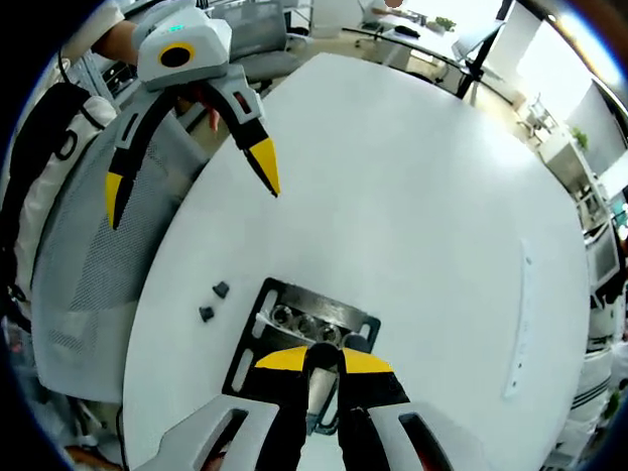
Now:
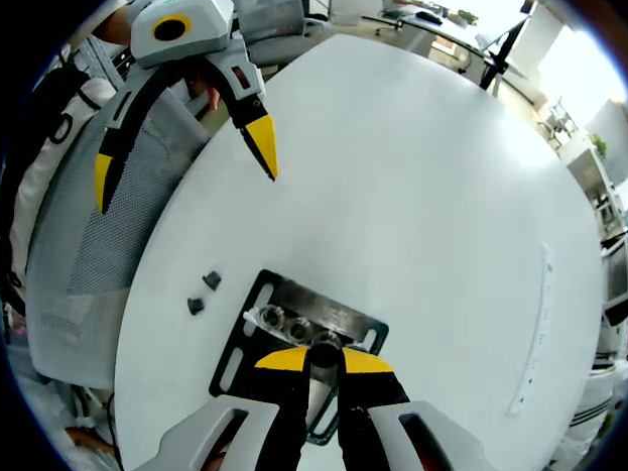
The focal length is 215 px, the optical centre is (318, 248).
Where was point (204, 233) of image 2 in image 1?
[210, 247]
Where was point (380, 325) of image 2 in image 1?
[373, 320]
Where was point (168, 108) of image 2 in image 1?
[166, 127]
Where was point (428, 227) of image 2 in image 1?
[412, 232]
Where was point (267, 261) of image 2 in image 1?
[271, 270]
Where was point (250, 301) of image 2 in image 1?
[257, 306]
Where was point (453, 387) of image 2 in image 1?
[447, 374]
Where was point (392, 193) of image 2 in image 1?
[378, 203]
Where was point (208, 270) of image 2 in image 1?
[217, 281]
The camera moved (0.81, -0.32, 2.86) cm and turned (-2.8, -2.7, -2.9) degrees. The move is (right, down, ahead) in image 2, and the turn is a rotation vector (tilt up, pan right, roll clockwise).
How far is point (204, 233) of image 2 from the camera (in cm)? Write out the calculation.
Match in image 1: (210, 247)
Lens distortion: too large to triangulate
Depth ≈ 21.7 cm
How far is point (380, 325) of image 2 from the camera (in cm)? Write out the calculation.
Match in image 1: (373, 320)
Lens distortion: small
With the camera's turn undone = (373, 320) rotated by (2.8, 2.7, 2.9) degrees = (380, 312)
Parallax in y = 312 - 325 = -13 px
Pixels from centre = 312 - 248 = 64 px
Depth = (focal length × move down - pixels from centre × move ahead) / parallax = (215 × (-0.32) - 64 × 2.86) / (-13) = (-68.8 - 183.04) / (-13) = -251.84 / (-13) = 19.4 cm
